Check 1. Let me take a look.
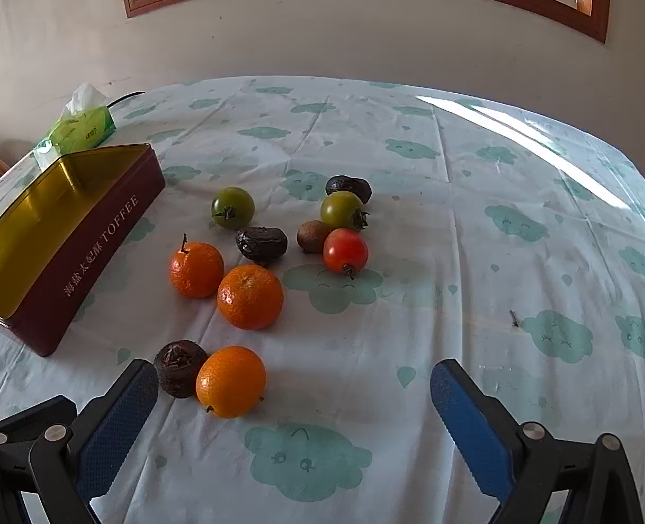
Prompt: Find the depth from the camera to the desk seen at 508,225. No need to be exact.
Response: 27 centimetres

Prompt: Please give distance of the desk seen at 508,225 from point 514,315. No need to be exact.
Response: 10 centimetres

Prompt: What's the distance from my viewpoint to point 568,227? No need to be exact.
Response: 27 centimetres

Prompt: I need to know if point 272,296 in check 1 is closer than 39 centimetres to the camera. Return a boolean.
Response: true

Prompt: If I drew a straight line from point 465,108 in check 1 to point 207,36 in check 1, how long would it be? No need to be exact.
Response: 82 centimetres

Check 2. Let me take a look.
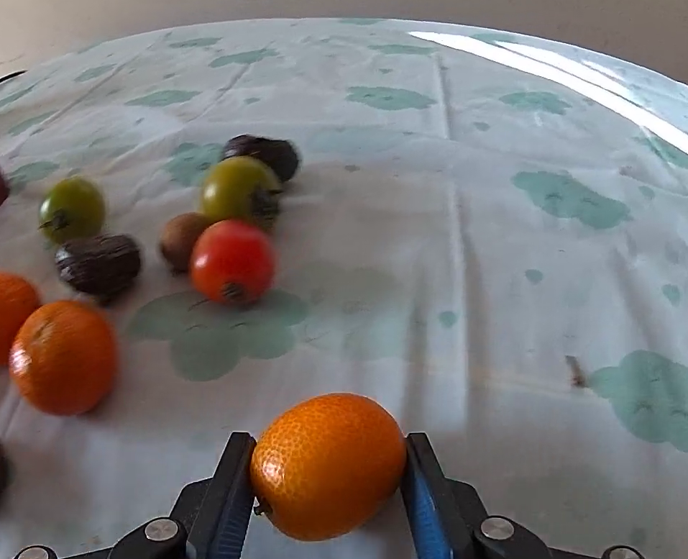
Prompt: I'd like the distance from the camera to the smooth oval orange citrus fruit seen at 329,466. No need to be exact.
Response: 9 centimetres

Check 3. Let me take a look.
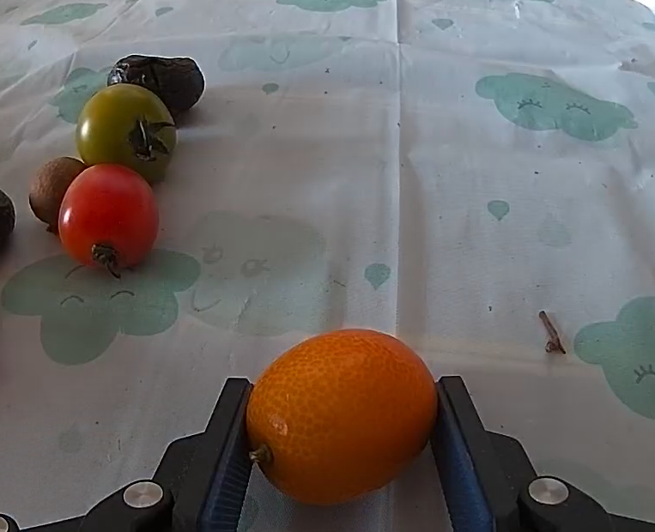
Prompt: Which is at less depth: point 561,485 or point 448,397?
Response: point 561,485

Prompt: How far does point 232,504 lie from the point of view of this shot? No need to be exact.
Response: 9 centimetres

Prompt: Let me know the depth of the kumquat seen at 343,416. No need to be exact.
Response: 10 centimetres

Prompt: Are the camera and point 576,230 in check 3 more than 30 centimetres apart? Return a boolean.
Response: false

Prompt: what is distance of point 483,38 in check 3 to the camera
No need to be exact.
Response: 24 centimetres

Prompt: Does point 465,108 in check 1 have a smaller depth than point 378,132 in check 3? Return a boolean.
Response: false

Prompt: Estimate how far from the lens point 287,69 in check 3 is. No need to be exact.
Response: 23 centimetres

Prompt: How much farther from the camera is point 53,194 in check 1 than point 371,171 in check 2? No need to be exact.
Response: 7 centimetres

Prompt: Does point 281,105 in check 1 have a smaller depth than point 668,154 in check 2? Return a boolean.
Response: false

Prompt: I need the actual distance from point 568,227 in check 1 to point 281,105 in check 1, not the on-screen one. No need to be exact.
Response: 42 centimetres

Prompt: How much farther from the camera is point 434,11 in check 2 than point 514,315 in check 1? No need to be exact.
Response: 54 centimetres

